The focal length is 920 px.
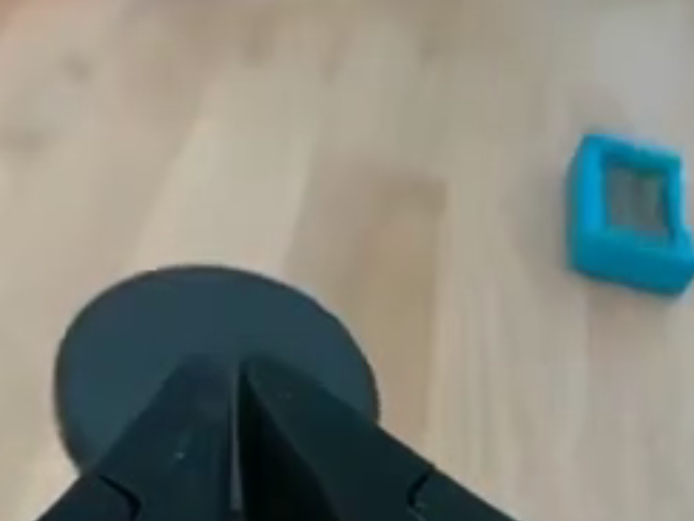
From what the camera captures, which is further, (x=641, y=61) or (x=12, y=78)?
(x=641, y=61)

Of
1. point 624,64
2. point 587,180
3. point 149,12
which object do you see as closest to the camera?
point 587,180

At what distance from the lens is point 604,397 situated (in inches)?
11.29

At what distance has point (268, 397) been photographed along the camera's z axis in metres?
0.093

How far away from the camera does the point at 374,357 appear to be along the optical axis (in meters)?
0.277

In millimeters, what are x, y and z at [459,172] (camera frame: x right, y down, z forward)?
(39, -33, 353)

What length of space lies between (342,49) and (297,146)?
77 mm

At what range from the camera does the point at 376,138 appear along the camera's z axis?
0.358 meters

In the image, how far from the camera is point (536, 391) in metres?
0.283

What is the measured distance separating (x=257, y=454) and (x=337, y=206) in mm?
234

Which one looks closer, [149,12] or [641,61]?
[149,12]

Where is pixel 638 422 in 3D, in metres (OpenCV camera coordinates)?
(0.079, 0.045, 0.283)

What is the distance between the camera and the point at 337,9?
427mm

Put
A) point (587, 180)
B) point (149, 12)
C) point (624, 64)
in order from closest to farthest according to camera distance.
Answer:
point (587, 180), point (149, 12), point (624, 64)

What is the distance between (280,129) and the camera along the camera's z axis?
0.350 meters

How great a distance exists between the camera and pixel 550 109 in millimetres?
398

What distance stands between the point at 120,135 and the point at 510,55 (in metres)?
0.185

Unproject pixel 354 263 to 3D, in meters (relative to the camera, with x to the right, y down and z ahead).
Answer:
(0.001, 0.001, 0.304)

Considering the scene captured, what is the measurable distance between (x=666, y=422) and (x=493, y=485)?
0.061 meters

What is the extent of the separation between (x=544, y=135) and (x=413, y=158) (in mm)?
60

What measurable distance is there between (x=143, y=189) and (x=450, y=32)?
0.603ft

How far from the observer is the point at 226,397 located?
9.3cm
